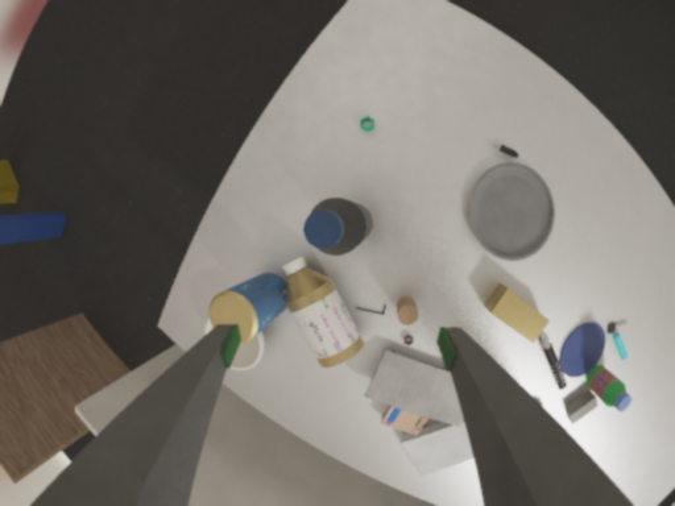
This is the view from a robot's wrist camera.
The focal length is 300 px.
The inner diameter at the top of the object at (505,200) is 13 cm.
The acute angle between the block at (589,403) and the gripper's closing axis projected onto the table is 34 deg.
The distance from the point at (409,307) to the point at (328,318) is 10 cm.
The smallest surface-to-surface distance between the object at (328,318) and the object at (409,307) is 6 cm.
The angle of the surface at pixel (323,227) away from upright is 90 deg.
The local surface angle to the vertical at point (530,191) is 88 deg.
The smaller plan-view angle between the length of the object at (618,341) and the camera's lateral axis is 47 deg.
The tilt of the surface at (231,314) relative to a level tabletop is 0 deg.
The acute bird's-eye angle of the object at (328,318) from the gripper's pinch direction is 62 deg.
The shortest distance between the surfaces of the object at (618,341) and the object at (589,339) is 2 cm.
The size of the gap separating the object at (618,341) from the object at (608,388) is 4 cm.
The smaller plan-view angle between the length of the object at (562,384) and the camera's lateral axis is 55 deg.
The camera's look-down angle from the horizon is 77 deg.
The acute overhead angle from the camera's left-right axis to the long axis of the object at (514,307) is 32 deg.
